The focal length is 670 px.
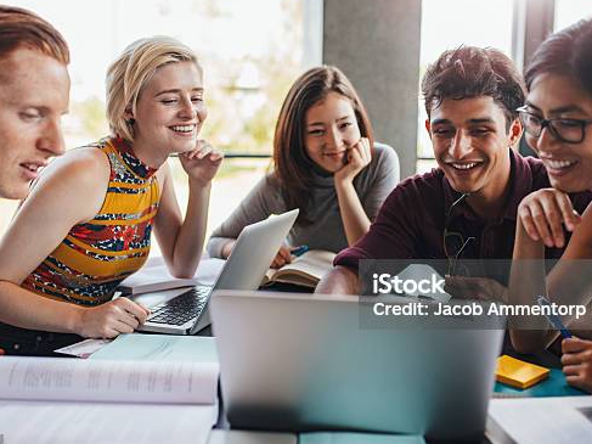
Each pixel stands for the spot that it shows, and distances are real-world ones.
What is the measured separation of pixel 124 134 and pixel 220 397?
0.95 m

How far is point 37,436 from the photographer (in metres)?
0.84

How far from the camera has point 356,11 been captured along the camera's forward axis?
3410mm

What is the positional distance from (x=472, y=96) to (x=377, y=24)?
1998mm

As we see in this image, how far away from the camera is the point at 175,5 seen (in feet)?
16.6

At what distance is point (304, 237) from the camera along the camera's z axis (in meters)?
2.37

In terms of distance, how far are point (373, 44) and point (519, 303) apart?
2.25 metres

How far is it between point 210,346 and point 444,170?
2.49 feet

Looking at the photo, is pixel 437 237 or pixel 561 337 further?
pixel 437 237

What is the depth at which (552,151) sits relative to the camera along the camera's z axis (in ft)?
3.97

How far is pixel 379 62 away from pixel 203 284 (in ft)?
6.72

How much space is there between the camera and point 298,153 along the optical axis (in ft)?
7.69

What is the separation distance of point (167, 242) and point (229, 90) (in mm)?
3490

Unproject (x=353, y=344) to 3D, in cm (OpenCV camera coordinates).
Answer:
(7, 15, 82)

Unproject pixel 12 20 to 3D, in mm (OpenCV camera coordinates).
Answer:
(-449, -320, 1062)

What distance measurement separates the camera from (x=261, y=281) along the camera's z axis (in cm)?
172

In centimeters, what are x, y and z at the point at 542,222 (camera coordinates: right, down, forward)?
(50, 0, 136)

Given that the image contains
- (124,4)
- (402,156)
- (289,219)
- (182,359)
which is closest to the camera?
(182,359)

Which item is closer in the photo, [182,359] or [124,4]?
[182,359]

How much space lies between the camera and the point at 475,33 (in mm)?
3532

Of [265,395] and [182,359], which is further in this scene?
[182,359]

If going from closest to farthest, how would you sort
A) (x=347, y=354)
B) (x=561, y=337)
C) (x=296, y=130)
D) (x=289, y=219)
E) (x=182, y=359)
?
1. (x=347, y=354)
2. (x=182, y=359)
3. (x=561, y=337)
4. (x=289, y=219)
5. (x=296, y=130)

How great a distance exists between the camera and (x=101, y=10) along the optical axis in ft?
15.4
